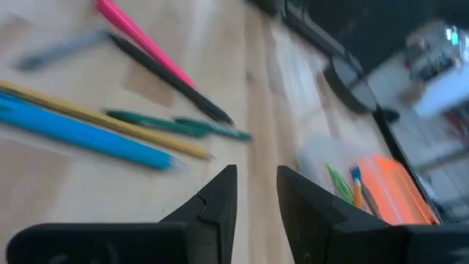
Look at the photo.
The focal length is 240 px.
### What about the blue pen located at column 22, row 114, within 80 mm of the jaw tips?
No

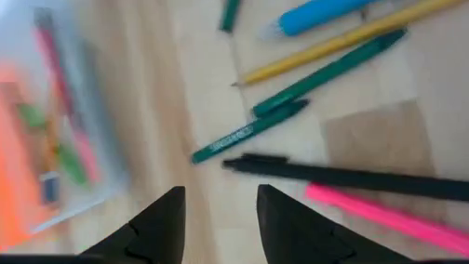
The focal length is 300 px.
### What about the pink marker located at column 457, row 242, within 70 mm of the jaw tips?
No

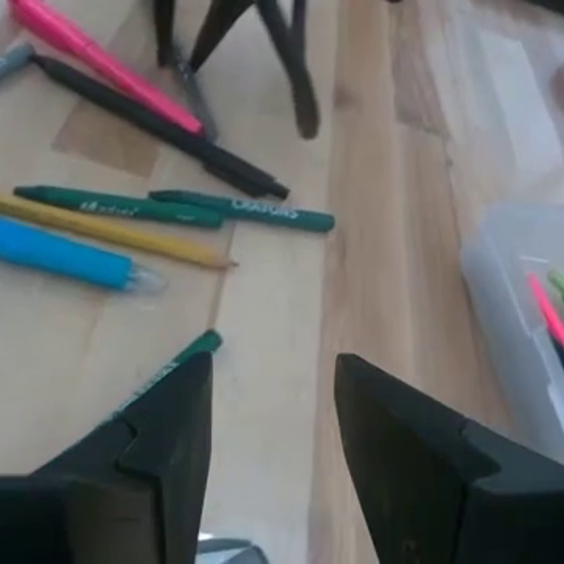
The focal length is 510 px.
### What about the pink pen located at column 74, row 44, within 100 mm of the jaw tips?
No

